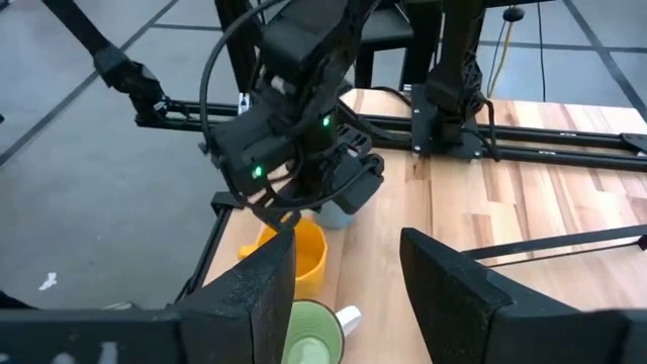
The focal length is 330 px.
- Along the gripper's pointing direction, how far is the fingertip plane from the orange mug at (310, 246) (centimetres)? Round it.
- 29 centimetres
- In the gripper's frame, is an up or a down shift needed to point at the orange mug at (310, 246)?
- down
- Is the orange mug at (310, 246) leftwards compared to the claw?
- yes
